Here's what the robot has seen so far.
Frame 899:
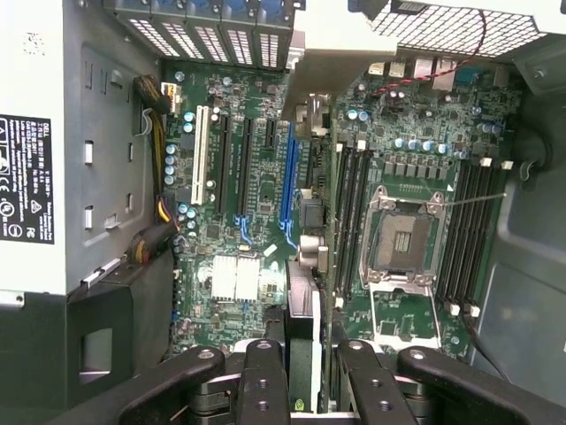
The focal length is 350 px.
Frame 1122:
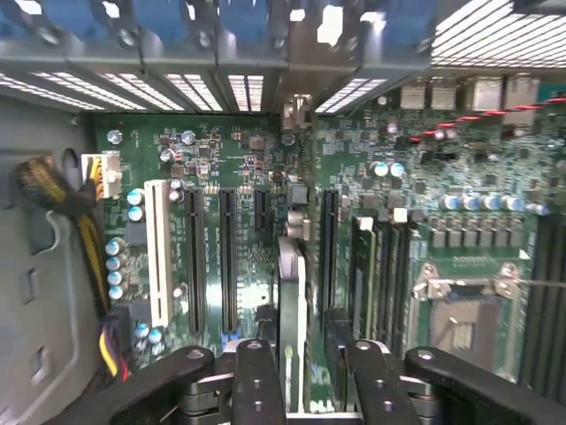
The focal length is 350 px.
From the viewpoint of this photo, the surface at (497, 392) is 8 cm away.
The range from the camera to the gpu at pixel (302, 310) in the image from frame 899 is 12 cm.
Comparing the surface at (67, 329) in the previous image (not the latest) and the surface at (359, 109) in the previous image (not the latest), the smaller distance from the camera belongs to the surface at (67, 329) in the previous image (not the latest).
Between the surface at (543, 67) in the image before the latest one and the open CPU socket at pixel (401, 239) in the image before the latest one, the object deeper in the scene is the open CPU socket at pixel (401, 239) in the image before the latest one.
